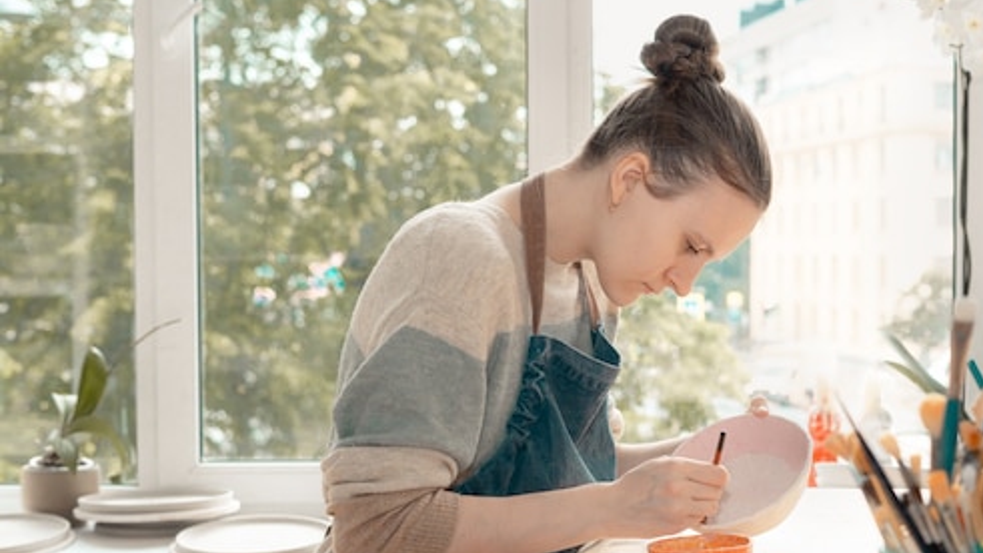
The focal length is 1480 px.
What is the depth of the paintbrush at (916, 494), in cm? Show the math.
Opposite edges: (890, 433), (938, 552)
True span parallel to the image plane ≈ 7.9 cm
Apparent span = sqrt((938 - 890)^2 + (552 - 433)^2) = 128 px
Distance from the camera = focal length * true span / apparent span = 1480 * 7.9 / 128 = 91.3 cm
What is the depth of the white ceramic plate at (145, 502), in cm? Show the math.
Opposite edges: (78, 500), (233, 500)
True span parallel to the image plane ≈ 27.5 cm
Apparent span = 233 - 78 = 155 px
Distance from the camera = focal length * true span / apparent span = 1480 * 27.5 / 155 = 262.6 cm
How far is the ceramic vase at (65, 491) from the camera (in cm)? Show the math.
Opposite edges: (20, 483), (100, 483)
True span parallel to the image plane ≈ 14.6 cm
Apparent span = 100 - 20 = 80 px
Distance from the camera = focal length * true span / apparent span = 1480 * 14.6 / 80 = 270.1 cm
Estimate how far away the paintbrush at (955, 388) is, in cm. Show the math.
Opposite edges: (968, 298), (941, 471)
True span parallel to the image plane ≈ 10.2 cm
Apparent span = sqrt((968 - 941)^2 + (471 - 298)^2) = 175 px
Distance from the camera = focal length * true span / apparent span = 1480 * 10.2 / 175 = 86.3 cm
